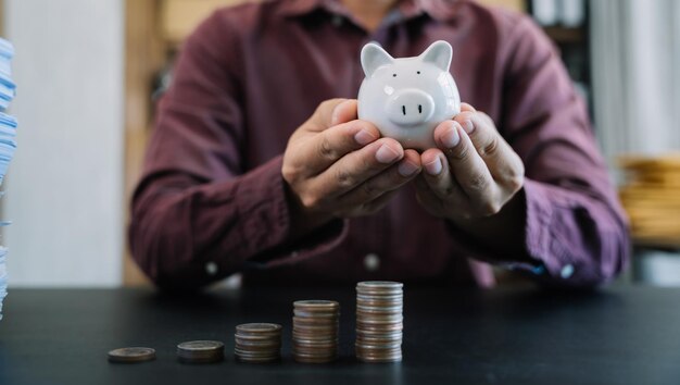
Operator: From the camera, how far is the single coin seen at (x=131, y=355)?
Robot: 63.5 cm
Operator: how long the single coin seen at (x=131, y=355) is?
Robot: 2.5 cm
